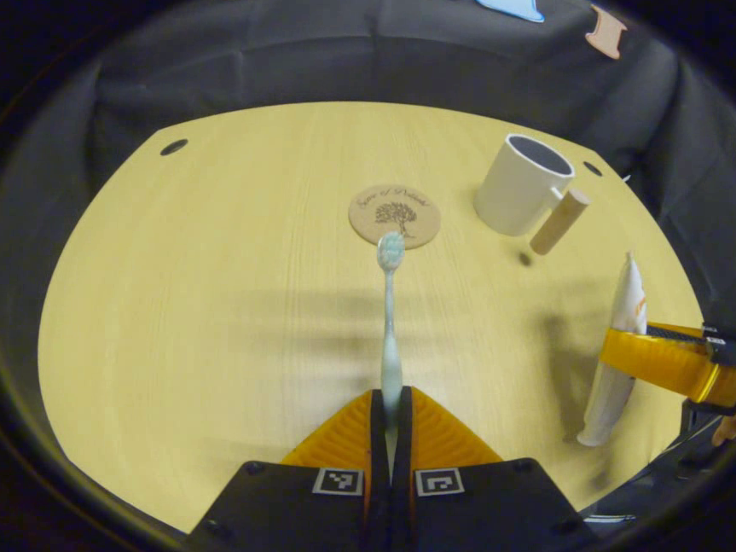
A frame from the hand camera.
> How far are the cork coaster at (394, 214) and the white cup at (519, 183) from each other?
Approx. 13.1 cm
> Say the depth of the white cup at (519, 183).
Approx. 21.9 cm
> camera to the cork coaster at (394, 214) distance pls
Approx. 26.8 cm
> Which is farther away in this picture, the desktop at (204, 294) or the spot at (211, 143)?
The spot at (211, 143)
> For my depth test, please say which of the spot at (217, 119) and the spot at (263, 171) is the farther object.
The spot at (217, 119)
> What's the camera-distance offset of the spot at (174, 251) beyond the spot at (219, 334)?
Approx. 4.0 cm
